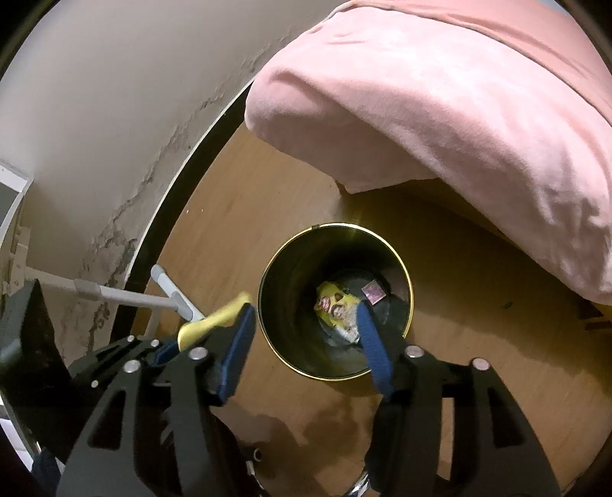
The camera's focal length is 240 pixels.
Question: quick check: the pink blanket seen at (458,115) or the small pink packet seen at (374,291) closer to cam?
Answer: pink blanket

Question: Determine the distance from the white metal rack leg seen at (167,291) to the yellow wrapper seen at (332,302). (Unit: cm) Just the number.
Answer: 60.4

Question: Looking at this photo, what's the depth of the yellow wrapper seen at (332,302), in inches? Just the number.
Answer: 21.4

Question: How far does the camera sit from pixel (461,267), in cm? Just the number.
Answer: 50.0

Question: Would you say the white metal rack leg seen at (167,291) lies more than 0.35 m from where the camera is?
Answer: Yes

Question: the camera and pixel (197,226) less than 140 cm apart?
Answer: Yes

